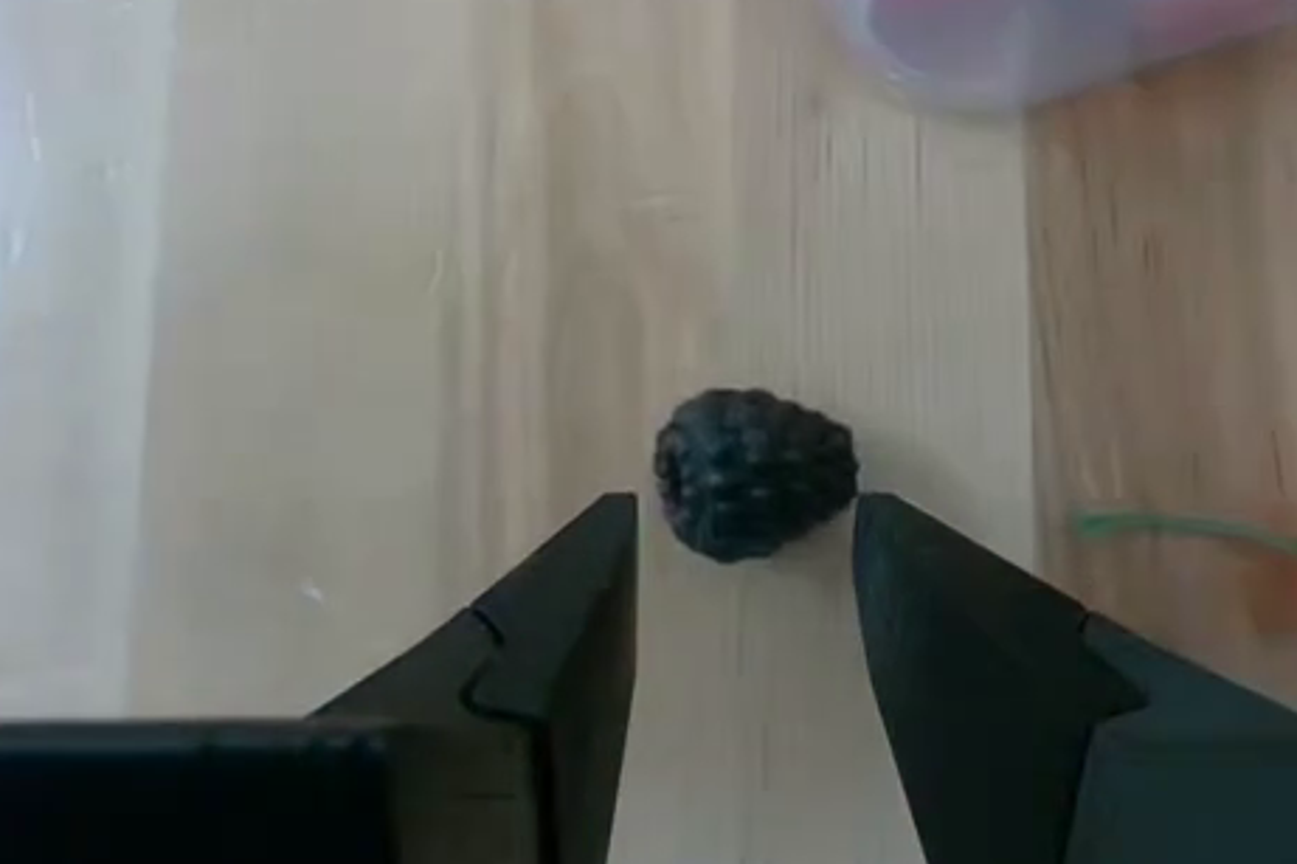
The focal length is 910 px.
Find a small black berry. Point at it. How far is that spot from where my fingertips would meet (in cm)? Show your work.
Where the fingertips would meet: at (764, 542), depth ≈ 11.0 cm
Small black berry: at (755, 471), depth ≈ 12.0 cm
Forward = object depth - fingertip depth = 12.0 - 11.0 = 1.0 cm
Right of the fingertips ≈ 0.0 cm
Down from the fingertips ≈ -0.8 cm
Total distance = √(forward² + right² + down²) = √(1.0² + 0.0² + (-0.8)²) = 1.3 cm
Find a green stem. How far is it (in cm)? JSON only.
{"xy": [1180, 524], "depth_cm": 12.6}
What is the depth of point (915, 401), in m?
0.131
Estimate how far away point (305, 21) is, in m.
0.142
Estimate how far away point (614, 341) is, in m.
0.134
